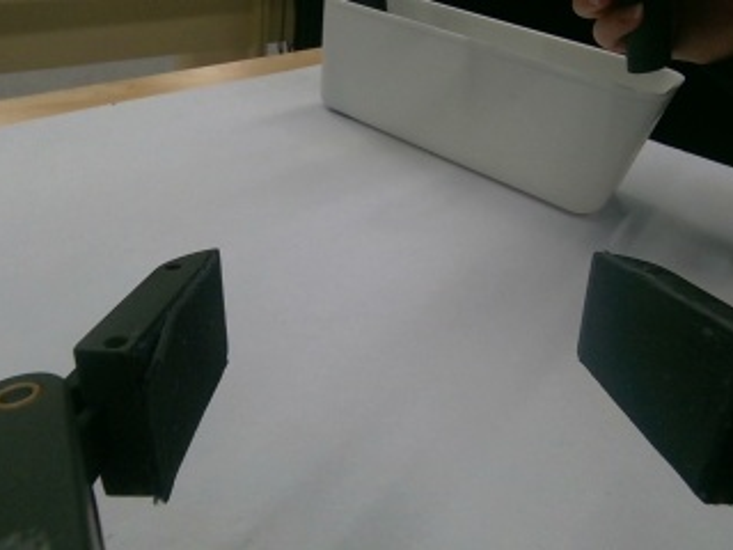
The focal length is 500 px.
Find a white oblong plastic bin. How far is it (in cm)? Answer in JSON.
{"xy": [518, 101], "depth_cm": 34.7}
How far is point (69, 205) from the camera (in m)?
0.29
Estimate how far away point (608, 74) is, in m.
0.38
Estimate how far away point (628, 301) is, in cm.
8.7
